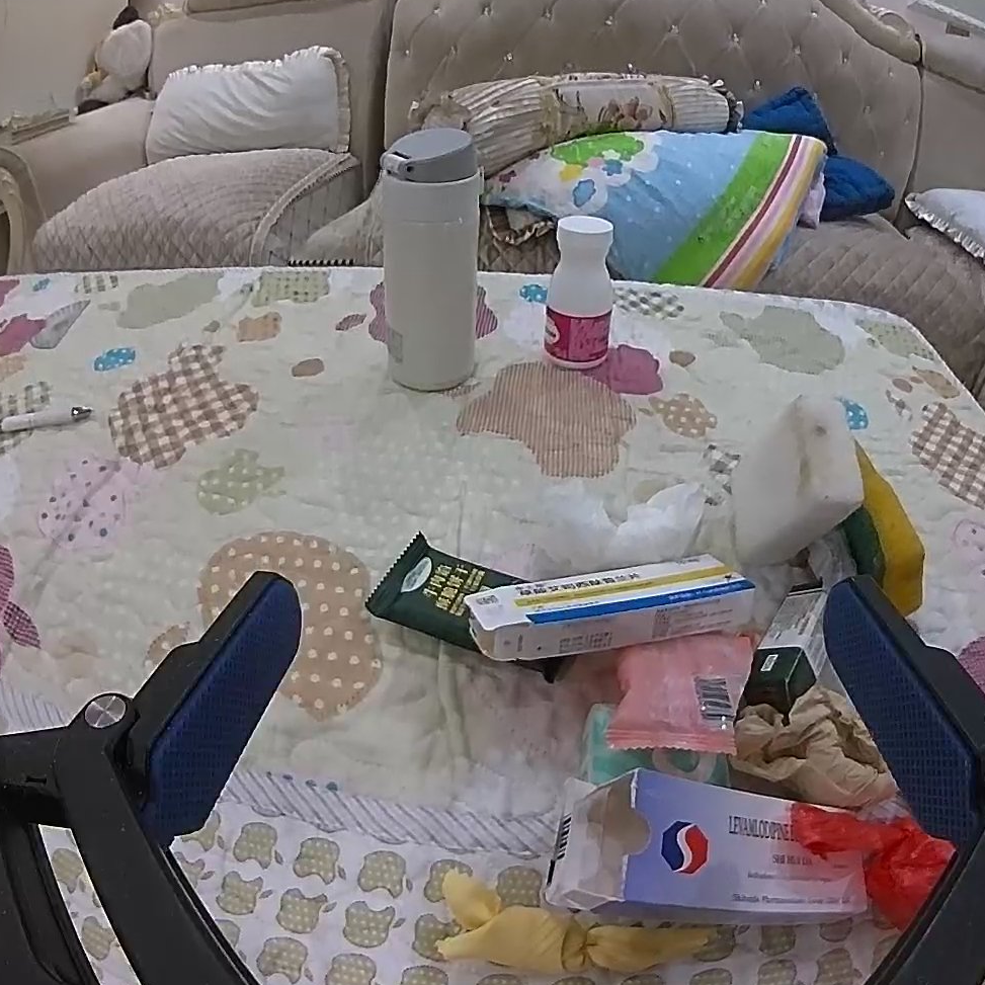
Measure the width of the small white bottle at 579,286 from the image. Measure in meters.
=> Around 0.048 m, I'd say.
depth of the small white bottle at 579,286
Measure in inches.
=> It's about 17.3 in away.
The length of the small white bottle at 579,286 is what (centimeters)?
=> Around 11.1 cm long.
